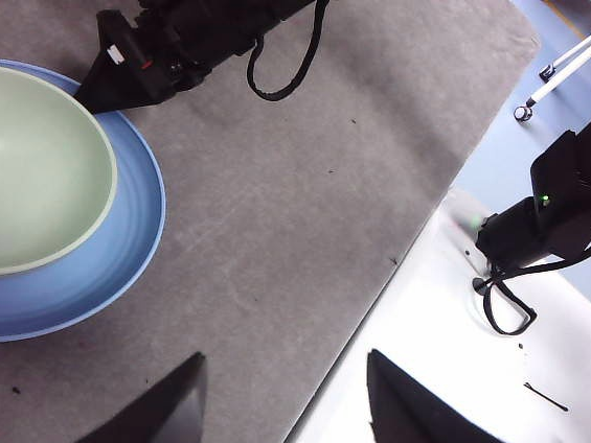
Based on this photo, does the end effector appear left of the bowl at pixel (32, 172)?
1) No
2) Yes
1) No
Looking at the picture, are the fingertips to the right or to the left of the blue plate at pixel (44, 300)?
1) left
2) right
2) right
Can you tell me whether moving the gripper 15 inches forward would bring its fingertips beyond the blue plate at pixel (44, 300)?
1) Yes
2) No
1) Yes
